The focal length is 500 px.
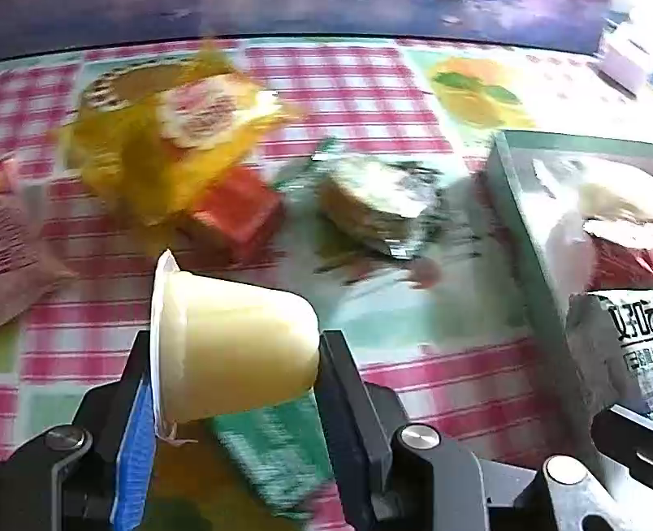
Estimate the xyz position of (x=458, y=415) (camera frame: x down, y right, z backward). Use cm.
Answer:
(6.8, 6.1, -21.4)

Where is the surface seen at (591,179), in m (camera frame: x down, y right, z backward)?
(-0.045, 0.158, -0.261)

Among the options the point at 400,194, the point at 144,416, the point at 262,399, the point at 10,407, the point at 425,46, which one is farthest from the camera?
the point at 425,46

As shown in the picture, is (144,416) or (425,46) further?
(425,46)

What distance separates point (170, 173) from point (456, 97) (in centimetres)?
23.8

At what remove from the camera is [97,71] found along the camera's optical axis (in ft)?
1.035

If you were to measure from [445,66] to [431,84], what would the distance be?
0.034 m

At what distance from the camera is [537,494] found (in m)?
0.073

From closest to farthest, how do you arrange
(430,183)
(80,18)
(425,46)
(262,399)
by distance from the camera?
(262,399) < (430,183) < (80,18) < (425,46)

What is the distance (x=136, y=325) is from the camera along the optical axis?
217 millimetres

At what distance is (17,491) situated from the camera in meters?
0.057

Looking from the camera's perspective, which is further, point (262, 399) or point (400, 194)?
point (400, 194)

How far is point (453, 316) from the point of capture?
0.243 m

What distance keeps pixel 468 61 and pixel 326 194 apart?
0.224 m

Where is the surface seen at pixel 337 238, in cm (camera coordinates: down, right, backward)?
(-1.4, 0.6, -26.0)

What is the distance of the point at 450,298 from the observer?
0.248 m

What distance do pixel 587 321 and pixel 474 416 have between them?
71 mm

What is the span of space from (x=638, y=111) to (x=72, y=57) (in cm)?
49.6

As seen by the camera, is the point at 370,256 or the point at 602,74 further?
the point at 602,74

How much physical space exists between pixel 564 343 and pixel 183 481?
17.5 centimetres

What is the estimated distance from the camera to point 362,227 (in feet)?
0.775

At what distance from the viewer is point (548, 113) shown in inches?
13.95

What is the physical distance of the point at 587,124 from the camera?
14.00 inches
